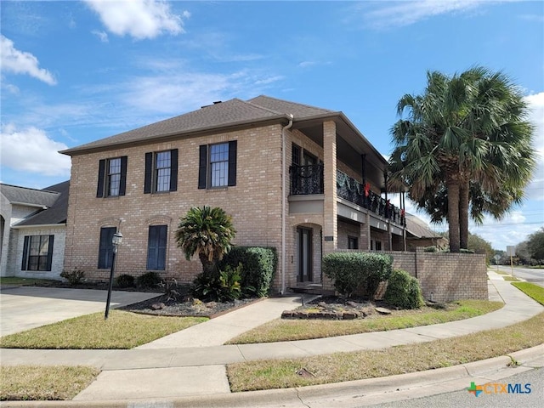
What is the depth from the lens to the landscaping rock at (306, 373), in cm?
560.2
